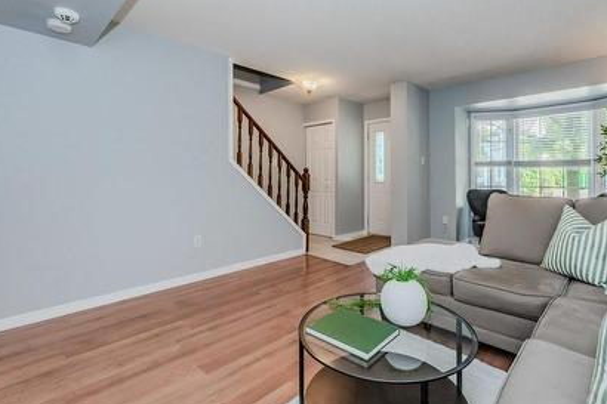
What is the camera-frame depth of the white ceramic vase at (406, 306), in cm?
134.7
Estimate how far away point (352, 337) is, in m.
1.296
